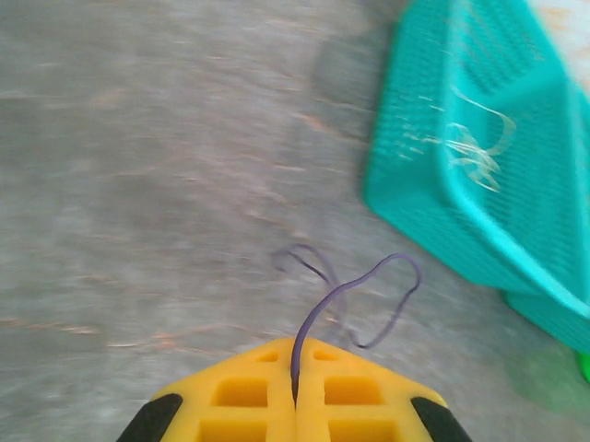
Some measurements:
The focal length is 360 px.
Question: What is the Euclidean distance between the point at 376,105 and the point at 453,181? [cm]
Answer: 17.9 cm

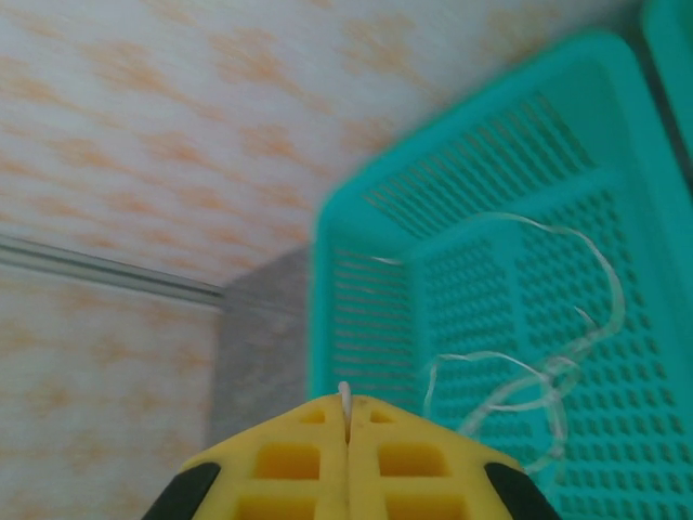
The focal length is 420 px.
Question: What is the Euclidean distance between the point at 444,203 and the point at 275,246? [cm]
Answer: 30.8 cm

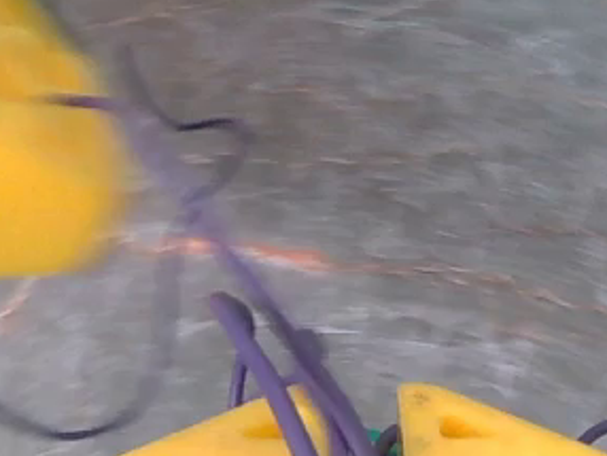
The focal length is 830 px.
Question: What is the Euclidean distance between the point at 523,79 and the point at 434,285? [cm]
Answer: 6.8 cm

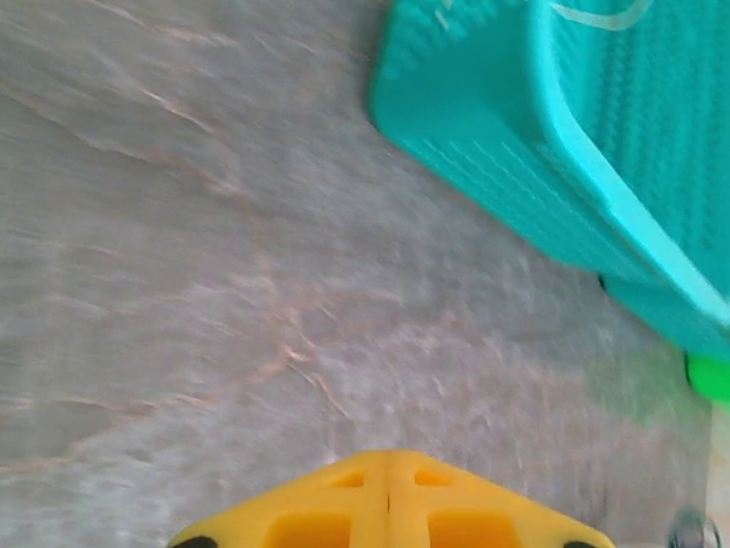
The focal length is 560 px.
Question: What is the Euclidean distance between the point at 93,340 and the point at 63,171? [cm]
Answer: 5.0 cm

